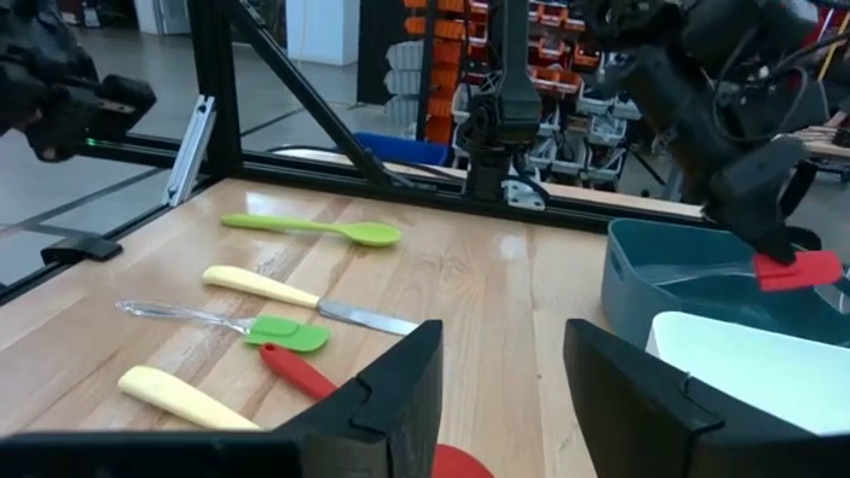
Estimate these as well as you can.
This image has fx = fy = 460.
> If the red spatula at (815, 271) were stacked directly on top of the green spatula at (292, 335), which way would the red spatula at (815, 271) have to shift sideways in the image: right or left?
left
> Seen from the camera, does reaching the green spatula at (292, 335) from its right put the hand between the red spatula at (815, 271) and the green spatula at (292, 335)?
yes
